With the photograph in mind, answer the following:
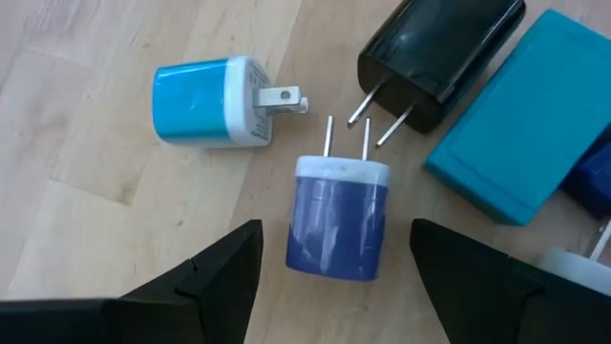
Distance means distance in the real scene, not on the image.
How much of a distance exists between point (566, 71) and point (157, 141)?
0.502 ft

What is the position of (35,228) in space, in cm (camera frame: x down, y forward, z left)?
(2.5, 14.2, 12.7)

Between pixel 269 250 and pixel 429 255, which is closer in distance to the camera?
pixel 429 255

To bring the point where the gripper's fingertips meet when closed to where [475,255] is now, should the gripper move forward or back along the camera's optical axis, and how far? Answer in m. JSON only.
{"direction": "back", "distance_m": 0.035}

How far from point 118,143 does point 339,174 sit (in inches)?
4.29

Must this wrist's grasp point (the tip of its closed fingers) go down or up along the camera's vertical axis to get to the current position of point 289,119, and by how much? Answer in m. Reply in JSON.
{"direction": "up", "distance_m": 0.042}

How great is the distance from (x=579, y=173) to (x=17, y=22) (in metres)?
0.257

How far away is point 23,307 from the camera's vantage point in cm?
3.5

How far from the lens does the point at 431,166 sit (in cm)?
10.1

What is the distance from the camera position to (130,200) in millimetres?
135

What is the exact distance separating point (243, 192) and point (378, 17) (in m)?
0.089

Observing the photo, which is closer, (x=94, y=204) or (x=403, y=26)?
(x=403, y=26)

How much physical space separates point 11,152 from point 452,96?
0.649 feet

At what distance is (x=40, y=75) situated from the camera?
0.504 feet

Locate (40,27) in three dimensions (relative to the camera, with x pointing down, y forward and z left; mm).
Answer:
(-76, 158, 138)

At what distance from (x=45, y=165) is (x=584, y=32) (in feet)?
0.722

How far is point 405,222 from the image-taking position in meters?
0.112

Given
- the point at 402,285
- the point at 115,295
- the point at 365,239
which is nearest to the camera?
the point at 365,239

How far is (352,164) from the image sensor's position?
88mm

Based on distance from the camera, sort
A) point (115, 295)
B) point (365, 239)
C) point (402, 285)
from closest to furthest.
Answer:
point (365, 239), point (402, 285), point (115, 295)

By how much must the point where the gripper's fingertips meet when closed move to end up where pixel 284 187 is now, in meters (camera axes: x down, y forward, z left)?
(-0.014, 0.013, 0.019)

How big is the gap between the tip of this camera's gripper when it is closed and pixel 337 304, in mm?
29

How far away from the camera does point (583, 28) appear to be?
0.094m

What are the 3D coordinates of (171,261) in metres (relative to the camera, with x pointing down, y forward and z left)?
(0.036, 0.128, 0.057)

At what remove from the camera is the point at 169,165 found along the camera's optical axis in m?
0.133

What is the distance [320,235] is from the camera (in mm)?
87

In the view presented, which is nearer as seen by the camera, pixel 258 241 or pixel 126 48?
pixel 258 241
